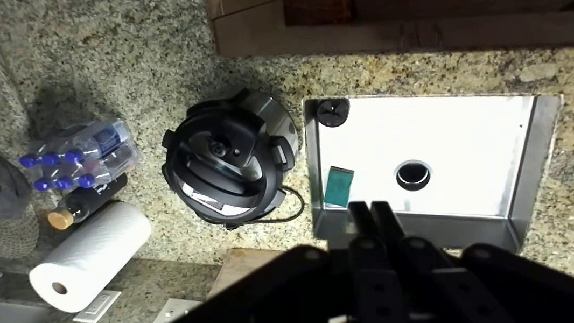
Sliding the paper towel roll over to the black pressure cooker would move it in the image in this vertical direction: up.
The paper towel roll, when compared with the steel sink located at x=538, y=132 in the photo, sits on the left.
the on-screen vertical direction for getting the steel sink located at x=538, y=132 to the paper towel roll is down
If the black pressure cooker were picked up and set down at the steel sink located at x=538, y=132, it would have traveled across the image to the right.
